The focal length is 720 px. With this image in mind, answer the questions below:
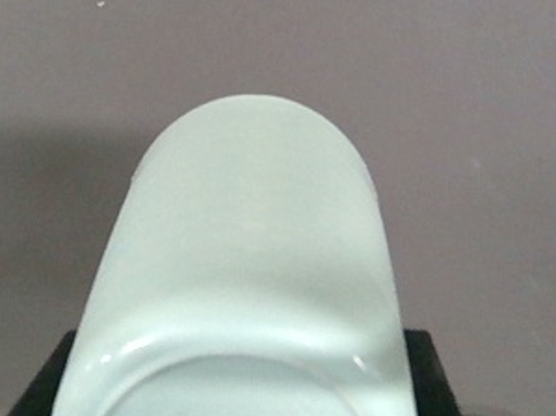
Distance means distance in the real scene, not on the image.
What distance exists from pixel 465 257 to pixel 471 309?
3.6cm

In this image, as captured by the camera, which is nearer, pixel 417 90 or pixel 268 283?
pixel 268 283

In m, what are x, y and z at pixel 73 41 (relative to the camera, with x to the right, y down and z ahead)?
(-0.117, -0.095, 0.402)

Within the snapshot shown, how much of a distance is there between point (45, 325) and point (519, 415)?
12.21 inches

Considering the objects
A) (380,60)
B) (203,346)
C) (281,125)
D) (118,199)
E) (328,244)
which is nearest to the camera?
(203,346)

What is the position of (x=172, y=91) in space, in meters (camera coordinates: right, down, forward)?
(-0.061, -0.067, 0.412)

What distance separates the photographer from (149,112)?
416 millimetres

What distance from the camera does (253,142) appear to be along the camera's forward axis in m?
0.166

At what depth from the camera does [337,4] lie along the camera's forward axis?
394 mm

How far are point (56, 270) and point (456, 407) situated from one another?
36.3 centimetres

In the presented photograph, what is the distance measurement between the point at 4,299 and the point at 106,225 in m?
0.083

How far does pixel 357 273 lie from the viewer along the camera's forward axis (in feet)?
0.423

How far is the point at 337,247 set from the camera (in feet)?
0.435

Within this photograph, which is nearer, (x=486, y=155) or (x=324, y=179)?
(x=324, y=179)

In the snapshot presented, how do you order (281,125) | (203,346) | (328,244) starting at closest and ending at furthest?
(203,346) → (328,244) → (281,125)

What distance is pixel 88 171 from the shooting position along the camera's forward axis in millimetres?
429

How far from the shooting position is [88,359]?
0.376ft

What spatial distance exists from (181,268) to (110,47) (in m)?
0.312

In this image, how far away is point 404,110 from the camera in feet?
1.361

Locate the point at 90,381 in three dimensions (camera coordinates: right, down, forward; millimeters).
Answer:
(-29, 26, 113)

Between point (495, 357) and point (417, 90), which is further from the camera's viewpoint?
point (495, 357)

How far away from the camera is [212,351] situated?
10.8 cm

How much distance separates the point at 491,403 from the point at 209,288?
415 millimetres
